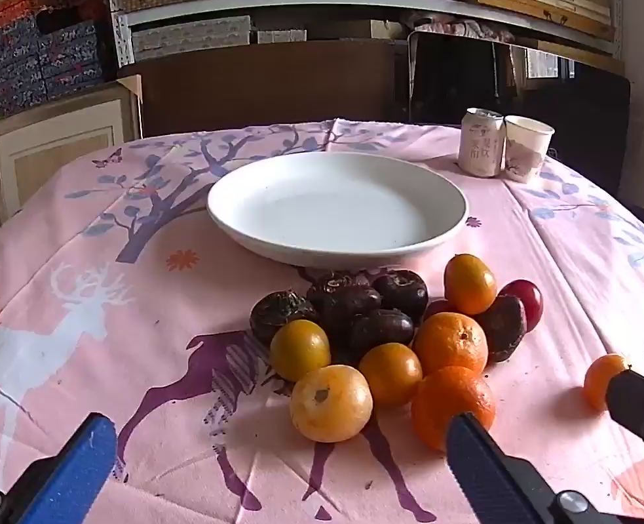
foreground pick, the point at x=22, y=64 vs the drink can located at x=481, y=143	the drink can located at x=481, y=143
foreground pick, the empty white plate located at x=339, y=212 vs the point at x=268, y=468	the point at x=268, y=468
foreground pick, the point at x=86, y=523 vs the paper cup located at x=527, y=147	the point at x=86, y=523
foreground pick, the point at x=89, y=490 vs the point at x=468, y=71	the point at x=89, y=490
